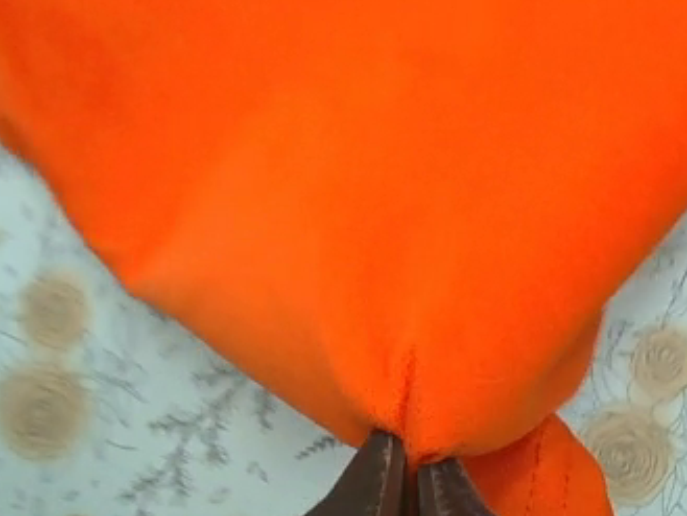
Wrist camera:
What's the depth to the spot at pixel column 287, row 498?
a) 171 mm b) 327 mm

b

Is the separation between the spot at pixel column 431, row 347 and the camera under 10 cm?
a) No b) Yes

a

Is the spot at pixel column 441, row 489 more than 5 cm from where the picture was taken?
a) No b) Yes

b

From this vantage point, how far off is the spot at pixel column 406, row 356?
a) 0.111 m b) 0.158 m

b

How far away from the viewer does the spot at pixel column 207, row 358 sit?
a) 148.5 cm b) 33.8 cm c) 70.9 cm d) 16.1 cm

b

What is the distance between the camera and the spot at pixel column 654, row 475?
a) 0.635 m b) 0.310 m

b

